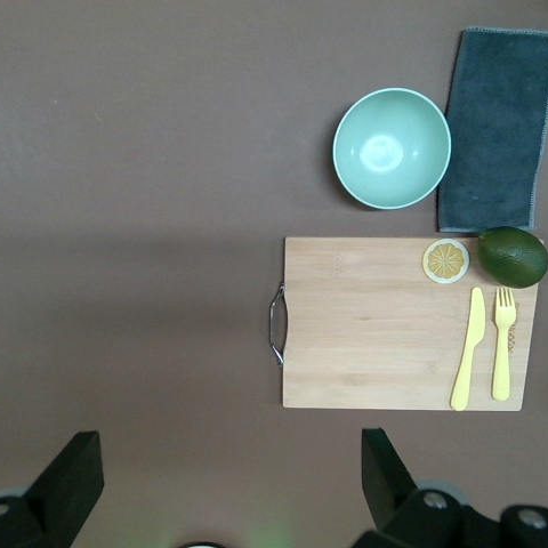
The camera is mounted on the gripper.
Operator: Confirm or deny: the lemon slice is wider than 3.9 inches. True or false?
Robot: false
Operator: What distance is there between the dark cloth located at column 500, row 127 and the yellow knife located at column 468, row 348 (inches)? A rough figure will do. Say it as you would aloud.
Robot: eleven inches
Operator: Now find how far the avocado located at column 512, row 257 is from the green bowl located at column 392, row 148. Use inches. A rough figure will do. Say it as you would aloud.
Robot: seven inches
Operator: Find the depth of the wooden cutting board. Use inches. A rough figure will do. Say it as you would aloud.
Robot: twenty-three inches
